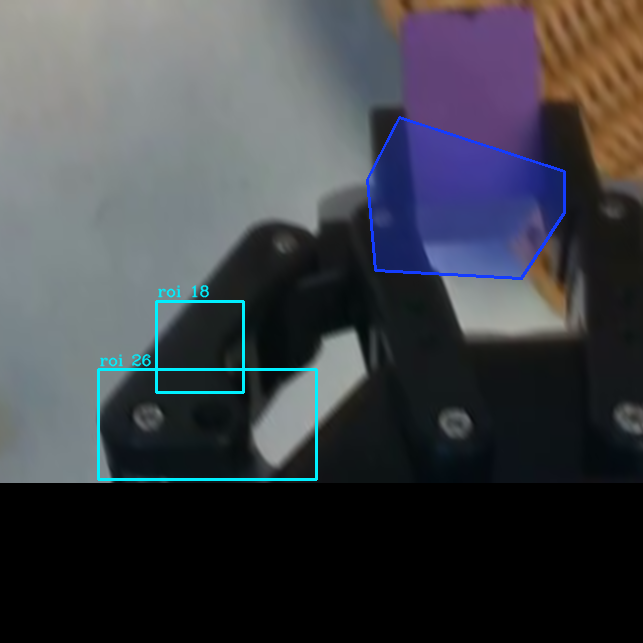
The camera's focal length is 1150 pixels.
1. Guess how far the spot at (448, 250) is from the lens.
42 centimeters.
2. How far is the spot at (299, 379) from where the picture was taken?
44 centimeters.
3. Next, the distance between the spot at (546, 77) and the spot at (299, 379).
15 centimeters.
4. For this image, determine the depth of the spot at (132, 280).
42 centimeters.
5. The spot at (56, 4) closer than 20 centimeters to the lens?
No.
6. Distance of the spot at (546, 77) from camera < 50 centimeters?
Yes.
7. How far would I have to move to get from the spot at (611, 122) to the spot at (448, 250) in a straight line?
7 centimeters.
